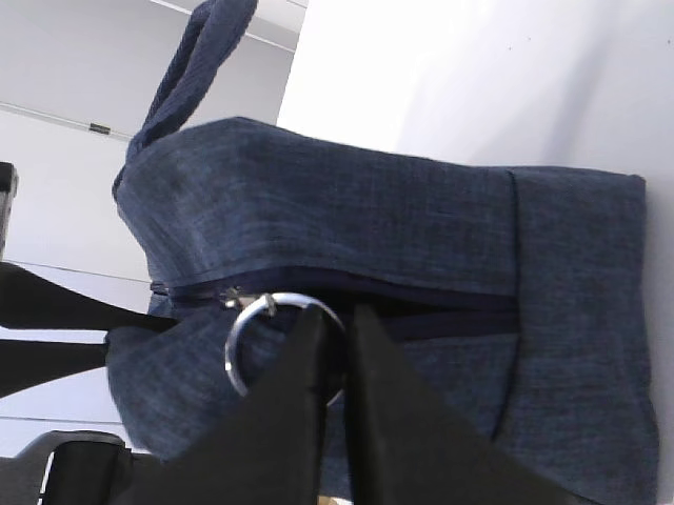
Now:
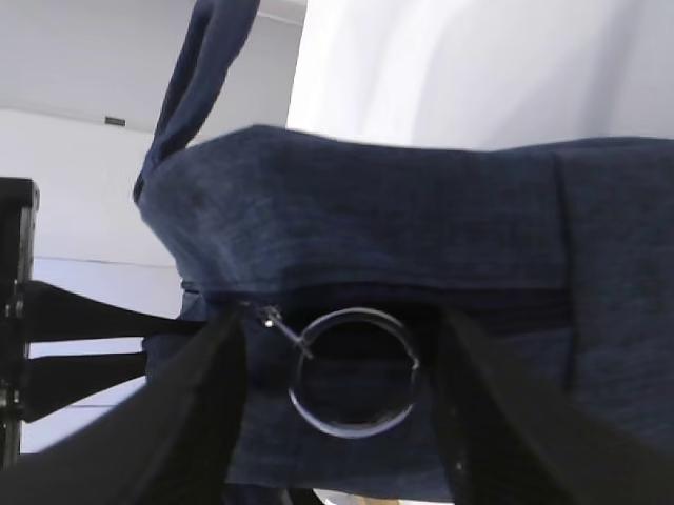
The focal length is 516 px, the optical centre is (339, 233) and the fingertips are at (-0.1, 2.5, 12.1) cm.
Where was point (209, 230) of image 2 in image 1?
[184, 215]
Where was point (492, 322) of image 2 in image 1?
[442, 321]
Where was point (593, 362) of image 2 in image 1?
[534, 369]
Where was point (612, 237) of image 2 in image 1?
[559, 253]
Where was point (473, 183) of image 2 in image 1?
[434, 190]
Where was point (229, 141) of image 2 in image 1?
[211, 128]
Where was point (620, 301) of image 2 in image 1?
[564, 314]
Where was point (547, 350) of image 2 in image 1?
[493, 353]
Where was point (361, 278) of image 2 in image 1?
[324, 265]
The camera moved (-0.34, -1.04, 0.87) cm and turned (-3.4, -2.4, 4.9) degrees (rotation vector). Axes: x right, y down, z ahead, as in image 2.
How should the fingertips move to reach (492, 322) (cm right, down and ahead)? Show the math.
In image 1: (442, 321)
Lens distortion: small
With the camera's turn undone = (442, 321) rotated by (3.4, 2.4, -4.9) degrees = (470, 280)
Disparity in y = 280 − 322 = -42 px
Pixels from centre = 280 − 233 = 47 px
Depth = (focal length × move down − pixels from centre × move ahead) / disparity = (516 × (-1.04) − 47 × 0.87) / (-42) = (-536.64 − 40.89) / (-42) = -577.53 / (-42) = 13.8 cm
Right of the camera = (x − centre x) × depth / focal length = (492 − 339) × 13.8 / 516 = 4.1 cm
Down from the camera = (y − centre y) × depth / focal length = (322 − 233) × 13.8 / 516 = 2.4 cm
From the fingertips = (right, down, depth) − fingertips = (4.1, 2.4, 13.8) − (-0.1, 2.5, 12.1) = (4.2, -0.1, 1.7) cm
Between the fingers? maybe
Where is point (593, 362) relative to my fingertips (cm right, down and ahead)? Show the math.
In image 1: (534, 369)
Lens distortion: small
With the camera's turn undone = (534, 369) rotated by (3.4, 2.4, -4.9) degrees = (566, 321)
Disparity in y = 321 − 362 = -41 px
Pixels from centre = 321 − 233 = 88 px
Depth = (focal length × move down − pixels from centre × move ahead) / disparity = (516 × (-1.04) − 88 × 0.87) / (-41) = (-536.64 − 76.56) / (-41) = -613.2 / (-41) = 15.0 cm
Right of the camera = (x − centre x) × depth / focal length = (593 − 339) × 15.0 / 516 = 7.4 cm
Down from the camera = (y − centre y) × depth / focal length = (362 − 233) × 15.0 / 516 = 3.8 cm
From the fingertips = (right, down, depth) − fingertips = (7.4, 3.8, 15.0) − (-0.1, 2.5, 12.1) = (7.5, 1.3, 2.9) cm
Between the fingers? no
